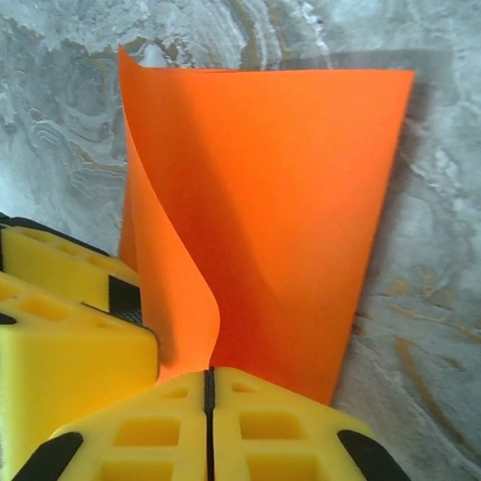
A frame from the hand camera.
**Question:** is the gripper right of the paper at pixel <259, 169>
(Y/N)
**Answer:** N

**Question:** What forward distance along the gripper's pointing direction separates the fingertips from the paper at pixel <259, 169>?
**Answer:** about 1.0 inches

